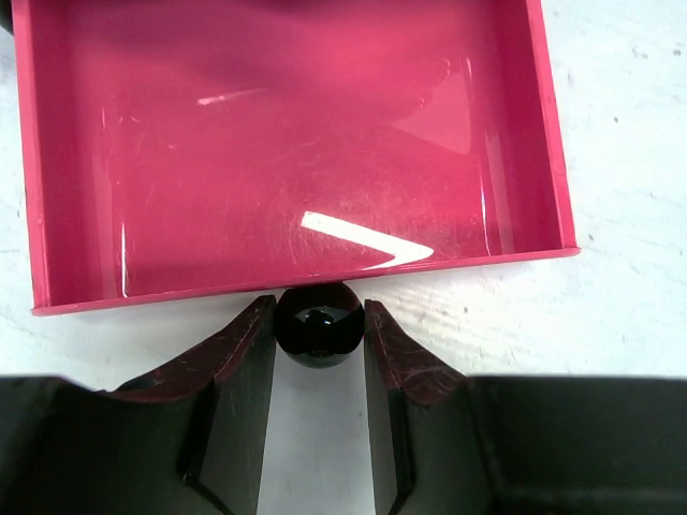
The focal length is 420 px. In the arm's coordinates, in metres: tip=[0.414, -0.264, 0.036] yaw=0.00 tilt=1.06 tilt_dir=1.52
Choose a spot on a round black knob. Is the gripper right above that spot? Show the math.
Round black knob: at (318, 319)
Where the gripper would land: (320, 308)
Offset right in the picture ~ -0.002 m
Offset up in the picture ~ -0.004 m
Picture right, in the arm's axes = (cos(yaw), sin(yaw)) = (cos(0.00), sin(0.00)) = (1.000, 0.000)
Picture up, in the arm's axes = (-sin(yaw), cos(yaw)) = (0.000, 1.000)
Move = offset right * picture right + offset up * picture up = -0.002 * (1.000, 0.000) + (-0.004) * (0.000, 1.000) = (-0.002, -0.004) m
New position = tip + move = (0.414, -0.264) + (-0.002, -0.004) = (0.412, -0.268) m
Distance to move = sqrt((-0.002)**2 + (-0.004)**2) = 0.004 m
Lined up (within 0.02 m)? 0.004 < 0.02, so yes
